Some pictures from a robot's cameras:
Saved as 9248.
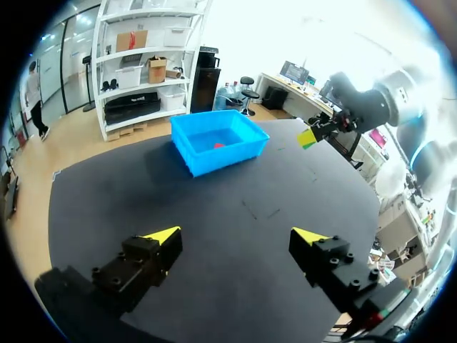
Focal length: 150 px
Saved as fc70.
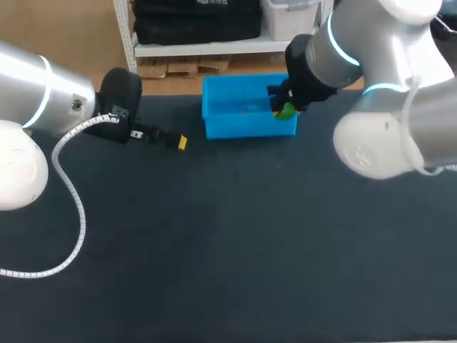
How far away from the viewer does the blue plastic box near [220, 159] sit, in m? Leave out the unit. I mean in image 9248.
0.344
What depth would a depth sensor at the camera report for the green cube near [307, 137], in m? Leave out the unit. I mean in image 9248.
0.222
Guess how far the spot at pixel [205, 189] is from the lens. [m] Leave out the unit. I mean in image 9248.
0.323
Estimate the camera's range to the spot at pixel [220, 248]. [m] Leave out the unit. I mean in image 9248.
0.244
